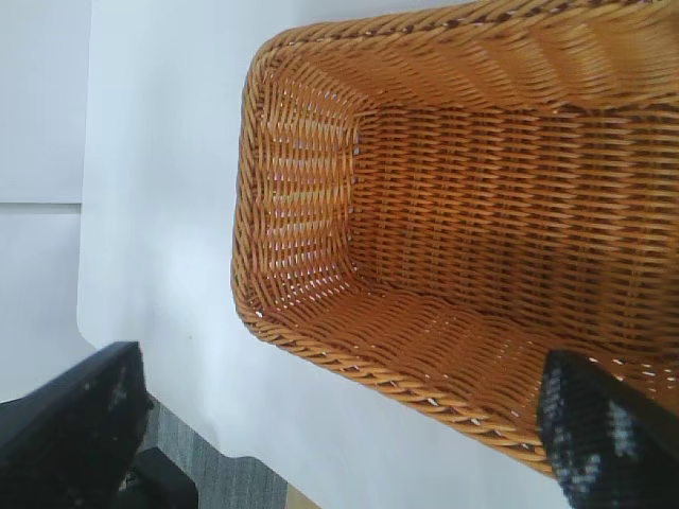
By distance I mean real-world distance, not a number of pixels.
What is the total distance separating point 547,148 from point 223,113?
0.991 ft

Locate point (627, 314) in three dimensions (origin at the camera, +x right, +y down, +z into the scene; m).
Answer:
(0.138, 0.031, 0.267)

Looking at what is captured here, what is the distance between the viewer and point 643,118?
25.7 centimetres

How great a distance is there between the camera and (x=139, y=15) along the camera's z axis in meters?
0.57

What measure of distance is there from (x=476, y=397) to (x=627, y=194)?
0.12 m

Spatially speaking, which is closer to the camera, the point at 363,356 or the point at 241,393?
the point at 363,356

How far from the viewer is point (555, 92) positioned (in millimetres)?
268

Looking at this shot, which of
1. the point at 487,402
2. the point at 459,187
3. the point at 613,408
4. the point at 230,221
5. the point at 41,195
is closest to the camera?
the point at 613,408

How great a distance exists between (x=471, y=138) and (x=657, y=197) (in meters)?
0.10

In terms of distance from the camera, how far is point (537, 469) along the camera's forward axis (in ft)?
0.71

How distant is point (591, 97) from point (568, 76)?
20 millimetres

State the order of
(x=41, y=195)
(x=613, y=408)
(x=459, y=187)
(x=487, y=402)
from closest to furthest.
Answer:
1. (x=613, y=408)
2. (x=487, y=402)
3. (x=459, y=187)
4. (x=41, y=195)

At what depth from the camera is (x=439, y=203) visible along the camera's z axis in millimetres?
334

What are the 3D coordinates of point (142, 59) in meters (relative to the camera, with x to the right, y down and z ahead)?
(-0.220, -0.205, 0.571)

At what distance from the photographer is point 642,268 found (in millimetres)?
261

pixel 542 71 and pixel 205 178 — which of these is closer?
pixel 542 71

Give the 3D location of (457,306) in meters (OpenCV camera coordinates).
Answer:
(0.068, 0.035, 0.330)

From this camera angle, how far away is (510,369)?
0.885 feet

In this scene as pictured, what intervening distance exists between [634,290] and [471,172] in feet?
0.35

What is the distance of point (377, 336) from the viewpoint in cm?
31.0

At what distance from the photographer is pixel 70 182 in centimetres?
68.7

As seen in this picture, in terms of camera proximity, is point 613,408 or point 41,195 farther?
point 41,195

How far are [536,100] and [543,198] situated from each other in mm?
53
